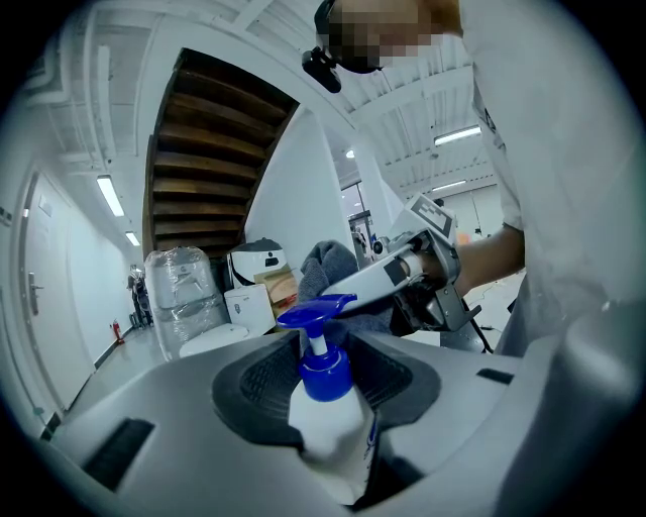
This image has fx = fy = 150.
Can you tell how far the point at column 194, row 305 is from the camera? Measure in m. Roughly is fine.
0.9
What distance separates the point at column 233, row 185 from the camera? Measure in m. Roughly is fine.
1.6
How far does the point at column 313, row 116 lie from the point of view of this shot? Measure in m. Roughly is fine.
1.3
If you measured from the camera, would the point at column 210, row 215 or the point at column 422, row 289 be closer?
point at column 422, row 289
